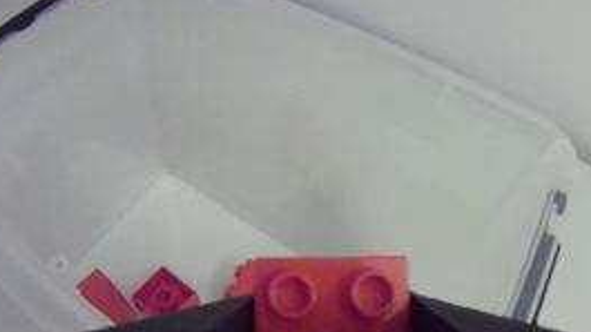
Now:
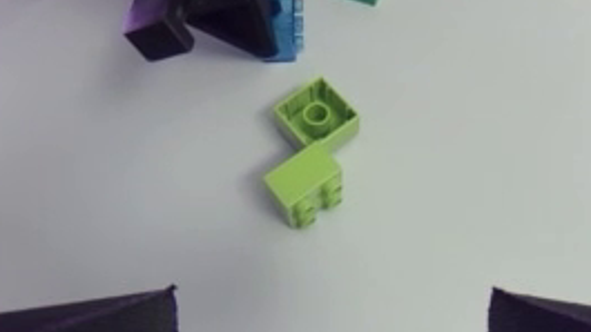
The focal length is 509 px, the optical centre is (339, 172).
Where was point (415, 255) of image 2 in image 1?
out of view
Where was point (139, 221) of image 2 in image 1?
out of view
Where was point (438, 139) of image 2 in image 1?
out of view
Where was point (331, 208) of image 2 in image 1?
out of view
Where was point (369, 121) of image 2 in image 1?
out of view
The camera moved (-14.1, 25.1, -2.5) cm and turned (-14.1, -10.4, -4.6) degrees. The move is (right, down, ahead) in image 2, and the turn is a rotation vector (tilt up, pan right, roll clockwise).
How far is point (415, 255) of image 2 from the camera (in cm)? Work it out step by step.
In image 1: out of view, so can't triangulate
Depth ≈ 24.7 cm
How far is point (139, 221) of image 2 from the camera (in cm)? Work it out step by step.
In image 1: out of view, so can't triangulate
Depth ≈ 25.3 cm
